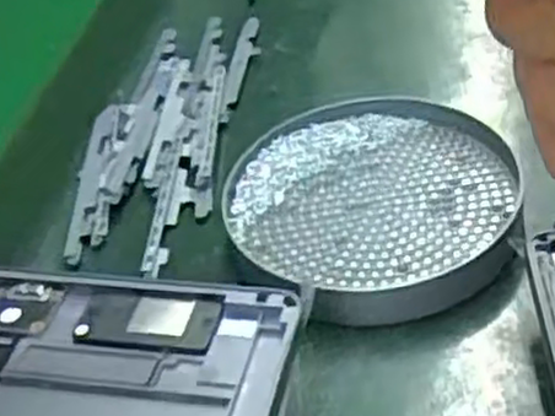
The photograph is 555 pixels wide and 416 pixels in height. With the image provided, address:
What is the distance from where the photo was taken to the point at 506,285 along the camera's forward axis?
32.0 cm

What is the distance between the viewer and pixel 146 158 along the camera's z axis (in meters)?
0.404

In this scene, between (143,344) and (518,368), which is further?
(518,368)

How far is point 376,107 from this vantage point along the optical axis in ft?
1.288

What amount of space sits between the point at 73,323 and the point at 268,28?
259 millimetres

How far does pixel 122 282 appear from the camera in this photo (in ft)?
0.891

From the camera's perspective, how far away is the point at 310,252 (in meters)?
0.343

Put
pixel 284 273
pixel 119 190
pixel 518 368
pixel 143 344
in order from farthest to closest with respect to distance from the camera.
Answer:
pixel 119 190 > pixel 284 273 > pixel 518 368 > pixel 143 344

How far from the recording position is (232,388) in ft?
0.796

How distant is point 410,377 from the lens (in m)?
0.301

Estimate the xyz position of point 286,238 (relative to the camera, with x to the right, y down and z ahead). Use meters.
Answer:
(0.004, 0.012, 0.350)

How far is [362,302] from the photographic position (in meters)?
0.311

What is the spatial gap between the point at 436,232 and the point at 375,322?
1.85 inches

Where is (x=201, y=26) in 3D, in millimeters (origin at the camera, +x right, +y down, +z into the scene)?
(-40, -97, 492)

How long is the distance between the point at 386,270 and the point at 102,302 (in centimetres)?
10.7

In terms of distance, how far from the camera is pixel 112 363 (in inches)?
10.01

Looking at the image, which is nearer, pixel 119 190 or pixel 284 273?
pixel 284 273

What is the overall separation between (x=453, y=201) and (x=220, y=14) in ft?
0.677

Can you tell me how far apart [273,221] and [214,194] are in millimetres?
36

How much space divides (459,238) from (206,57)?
0.187 metres

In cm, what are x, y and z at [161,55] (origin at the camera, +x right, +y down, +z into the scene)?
(-5.8, -7.7, 47.0)

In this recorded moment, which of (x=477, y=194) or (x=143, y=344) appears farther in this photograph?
(x=477, y=194)

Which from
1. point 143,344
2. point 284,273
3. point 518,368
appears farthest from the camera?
point 284,273
